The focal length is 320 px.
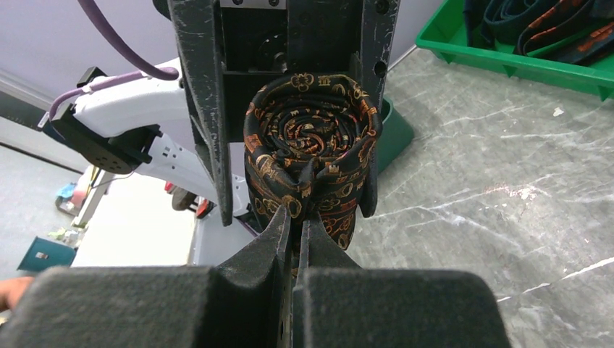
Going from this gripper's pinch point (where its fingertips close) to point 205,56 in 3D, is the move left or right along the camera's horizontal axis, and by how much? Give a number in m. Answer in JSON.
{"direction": "left", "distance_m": 0.048}

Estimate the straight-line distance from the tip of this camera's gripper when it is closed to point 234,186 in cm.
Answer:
43.1

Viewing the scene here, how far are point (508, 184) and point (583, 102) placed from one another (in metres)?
0.13

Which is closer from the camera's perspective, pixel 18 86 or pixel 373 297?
pixel 373 297

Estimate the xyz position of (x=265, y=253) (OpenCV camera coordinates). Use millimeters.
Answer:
(-13, 23, 88)

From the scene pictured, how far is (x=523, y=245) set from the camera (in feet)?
1.18

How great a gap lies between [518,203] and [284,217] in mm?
374

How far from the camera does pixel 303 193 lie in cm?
12.3

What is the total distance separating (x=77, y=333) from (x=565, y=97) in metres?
0.52

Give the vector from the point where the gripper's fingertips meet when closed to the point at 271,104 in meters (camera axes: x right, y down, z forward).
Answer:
(-0.015, -0.053, 0.012)

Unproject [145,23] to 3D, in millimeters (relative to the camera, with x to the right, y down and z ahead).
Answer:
(-329, -292, 610)

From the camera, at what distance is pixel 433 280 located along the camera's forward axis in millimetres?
32

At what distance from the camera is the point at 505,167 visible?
16.35 inches

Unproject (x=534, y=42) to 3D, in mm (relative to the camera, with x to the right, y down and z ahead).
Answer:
(290, -170, 406)

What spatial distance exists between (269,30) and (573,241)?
369mm

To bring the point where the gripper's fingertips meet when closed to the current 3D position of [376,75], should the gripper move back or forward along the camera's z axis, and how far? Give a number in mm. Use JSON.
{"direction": "forward", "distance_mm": 28}

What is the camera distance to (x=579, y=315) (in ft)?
0.99

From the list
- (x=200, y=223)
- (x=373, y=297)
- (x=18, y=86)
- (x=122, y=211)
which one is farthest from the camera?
(x=122, y=211)

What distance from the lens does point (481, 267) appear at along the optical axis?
1.260 feet

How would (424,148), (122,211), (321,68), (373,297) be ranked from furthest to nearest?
(122,211) → (424,148) → (321,68) → (373,297)

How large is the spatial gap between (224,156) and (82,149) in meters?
0.36

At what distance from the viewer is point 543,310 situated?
322 millimetres

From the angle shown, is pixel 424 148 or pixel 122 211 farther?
pixel 122 211

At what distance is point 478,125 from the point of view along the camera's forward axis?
47.2 centimetres

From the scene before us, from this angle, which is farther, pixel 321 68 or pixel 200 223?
pixel 200 223

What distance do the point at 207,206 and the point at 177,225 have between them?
35.60 inches

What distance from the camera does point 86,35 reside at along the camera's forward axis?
60.6cm
